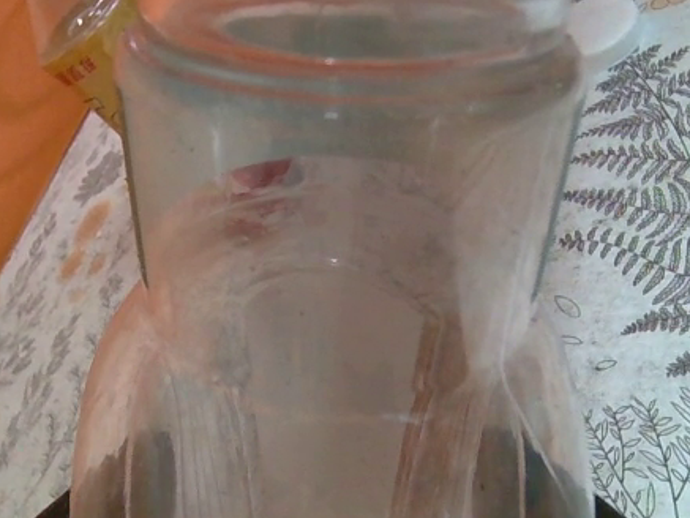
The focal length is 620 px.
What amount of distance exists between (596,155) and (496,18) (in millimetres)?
70

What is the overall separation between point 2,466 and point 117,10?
28.6 cm

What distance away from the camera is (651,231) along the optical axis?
0.221 m

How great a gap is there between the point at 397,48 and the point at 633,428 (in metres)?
0.147

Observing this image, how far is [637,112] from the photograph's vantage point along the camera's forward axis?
0.823 feet

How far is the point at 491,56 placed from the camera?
22.2 cm

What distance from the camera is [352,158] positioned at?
0.695ft

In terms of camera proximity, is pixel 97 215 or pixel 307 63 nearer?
pixel 307 63

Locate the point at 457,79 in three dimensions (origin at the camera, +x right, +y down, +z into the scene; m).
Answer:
(0.039, -0.063, 0.218)

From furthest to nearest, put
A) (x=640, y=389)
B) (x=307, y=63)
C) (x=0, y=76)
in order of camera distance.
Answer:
(x=0, y=76), (x=307, y=63), (x=640, y=389)

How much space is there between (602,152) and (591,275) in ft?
0.186

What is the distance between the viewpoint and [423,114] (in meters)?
0.214

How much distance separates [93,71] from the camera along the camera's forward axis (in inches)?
10.54

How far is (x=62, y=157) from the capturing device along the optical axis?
2.021 feet

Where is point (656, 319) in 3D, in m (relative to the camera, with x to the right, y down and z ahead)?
(0.101, 0.020, 0.205)

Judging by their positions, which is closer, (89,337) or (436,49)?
(436,49)

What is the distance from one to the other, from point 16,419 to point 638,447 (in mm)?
367

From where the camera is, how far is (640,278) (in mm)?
215

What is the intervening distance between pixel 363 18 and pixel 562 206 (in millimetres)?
106

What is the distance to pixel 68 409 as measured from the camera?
0.364 metres

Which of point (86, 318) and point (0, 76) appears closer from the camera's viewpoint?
point (86, 318)

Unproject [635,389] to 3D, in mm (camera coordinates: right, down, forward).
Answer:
(91, 41, 197)

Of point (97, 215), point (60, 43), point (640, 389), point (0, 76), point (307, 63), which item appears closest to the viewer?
point (640, 389)
